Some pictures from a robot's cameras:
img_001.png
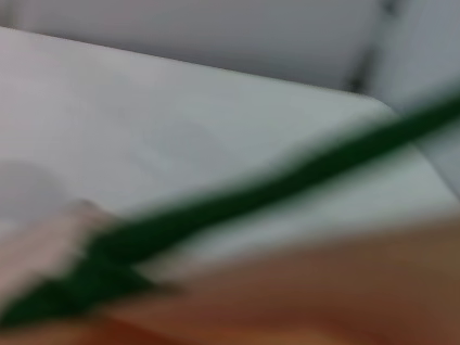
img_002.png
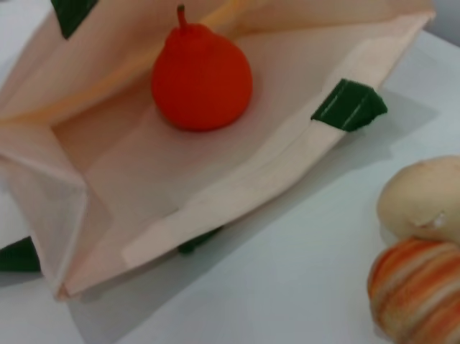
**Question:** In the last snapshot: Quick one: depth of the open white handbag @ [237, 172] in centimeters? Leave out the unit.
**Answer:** 32

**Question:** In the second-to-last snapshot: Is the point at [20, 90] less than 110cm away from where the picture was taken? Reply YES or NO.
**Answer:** YES.

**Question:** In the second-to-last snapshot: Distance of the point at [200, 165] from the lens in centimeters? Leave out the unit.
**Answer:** 51

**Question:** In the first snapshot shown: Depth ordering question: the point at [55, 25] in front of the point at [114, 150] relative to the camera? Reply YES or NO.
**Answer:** NO.

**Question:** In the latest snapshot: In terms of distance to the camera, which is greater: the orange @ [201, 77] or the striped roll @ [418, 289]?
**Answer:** orange

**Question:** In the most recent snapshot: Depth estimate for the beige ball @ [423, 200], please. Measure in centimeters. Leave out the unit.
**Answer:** 24

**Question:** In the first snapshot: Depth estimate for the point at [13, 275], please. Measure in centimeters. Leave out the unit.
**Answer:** 37

